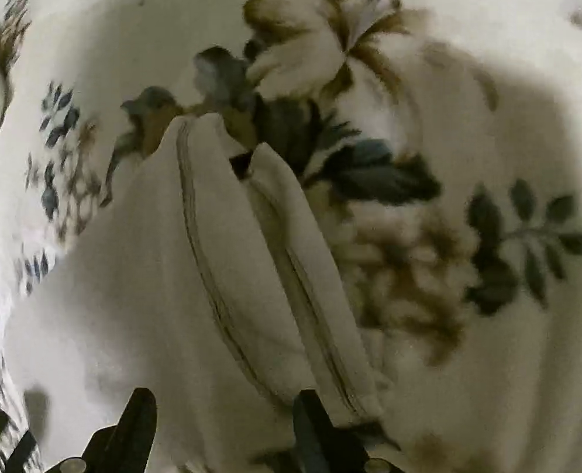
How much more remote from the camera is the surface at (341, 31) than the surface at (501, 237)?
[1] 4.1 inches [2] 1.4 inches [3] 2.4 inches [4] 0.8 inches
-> [2] 1.4 inches
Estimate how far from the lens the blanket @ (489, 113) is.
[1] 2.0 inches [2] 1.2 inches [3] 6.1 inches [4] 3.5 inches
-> [3] 6.1 inches
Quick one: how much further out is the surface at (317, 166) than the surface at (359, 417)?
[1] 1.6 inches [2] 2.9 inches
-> [1] 1.6 inches
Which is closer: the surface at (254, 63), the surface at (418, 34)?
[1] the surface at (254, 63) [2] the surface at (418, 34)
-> [2] the surface at (418, 34)
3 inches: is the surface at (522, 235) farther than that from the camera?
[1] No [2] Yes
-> [2] Yes
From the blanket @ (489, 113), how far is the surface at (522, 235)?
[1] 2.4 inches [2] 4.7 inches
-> [1] 2.4 inches
